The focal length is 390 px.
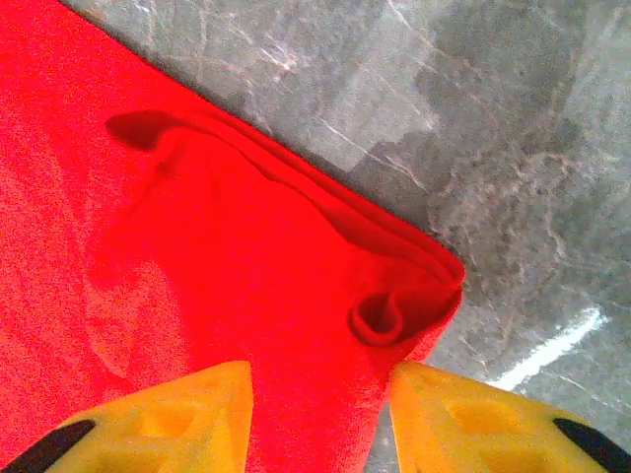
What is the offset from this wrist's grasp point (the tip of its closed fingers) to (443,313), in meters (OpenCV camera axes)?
(0.033, -0.013, 0.012)

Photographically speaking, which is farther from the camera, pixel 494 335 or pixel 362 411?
pixel 362 411

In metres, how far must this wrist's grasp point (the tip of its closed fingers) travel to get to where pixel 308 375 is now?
0.036

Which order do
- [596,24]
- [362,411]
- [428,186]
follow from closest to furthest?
1. [596,24]
2. [428,186]
3. [362,411]

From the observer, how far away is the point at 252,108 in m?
0.105

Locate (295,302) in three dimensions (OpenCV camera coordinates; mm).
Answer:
(-8, 21, 120)

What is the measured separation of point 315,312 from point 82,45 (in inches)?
4.23

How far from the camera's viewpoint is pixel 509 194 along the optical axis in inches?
3.53

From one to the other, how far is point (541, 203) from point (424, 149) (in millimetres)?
29

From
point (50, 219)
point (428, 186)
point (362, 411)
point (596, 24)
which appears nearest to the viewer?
point (596, 24)

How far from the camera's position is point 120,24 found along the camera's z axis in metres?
0.110

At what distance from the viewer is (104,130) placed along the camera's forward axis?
121mm

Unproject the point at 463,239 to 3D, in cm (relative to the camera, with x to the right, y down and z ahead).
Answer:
(3.7, 0.2, 9.8)

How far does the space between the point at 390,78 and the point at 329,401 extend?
10.1 cm

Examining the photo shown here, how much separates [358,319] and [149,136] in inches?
3.31

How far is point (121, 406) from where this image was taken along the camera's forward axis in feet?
0.224

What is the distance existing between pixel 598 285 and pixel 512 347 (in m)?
0.027

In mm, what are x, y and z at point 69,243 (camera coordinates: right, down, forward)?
(-99, 4, 151)

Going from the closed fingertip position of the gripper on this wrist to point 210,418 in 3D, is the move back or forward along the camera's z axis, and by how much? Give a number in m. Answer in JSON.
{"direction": "back", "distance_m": 0.029}

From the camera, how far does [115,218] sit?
130 millimetres

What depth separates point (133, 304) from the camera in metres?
0.143

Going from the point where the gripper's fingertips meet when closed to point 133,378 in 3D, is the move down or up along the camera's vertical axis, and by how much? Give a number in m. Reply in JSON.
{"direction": "down", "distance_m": 0.027}

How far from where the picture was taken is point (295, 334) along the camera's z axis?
0.124 m

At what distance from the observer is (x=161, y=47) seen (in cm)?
10.8

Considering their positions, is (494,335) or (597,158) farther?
(494,335)

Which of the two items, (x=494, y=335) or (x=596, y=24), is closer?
(x=596, y=24)

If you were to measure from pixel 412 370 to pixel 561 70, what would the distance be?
2.70 inches
